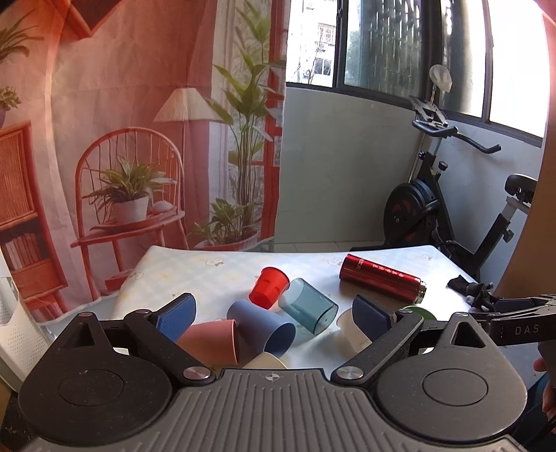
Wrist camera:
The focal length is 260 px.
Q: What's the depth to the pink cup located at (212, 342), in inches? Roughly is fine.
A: 13 in.
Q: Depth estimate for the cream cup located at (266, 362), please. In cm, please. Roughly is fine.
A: 30 cm.
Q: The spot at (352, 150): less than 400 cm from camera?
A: Yes.
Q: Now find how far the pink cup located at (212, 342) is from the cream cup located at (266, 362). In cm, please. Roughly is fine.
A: 8 cm.
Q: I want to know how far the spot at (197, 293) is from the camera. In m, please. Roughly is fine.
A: 0.51 m.
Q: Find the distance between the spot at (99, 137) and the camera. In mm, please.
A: 631 mm.
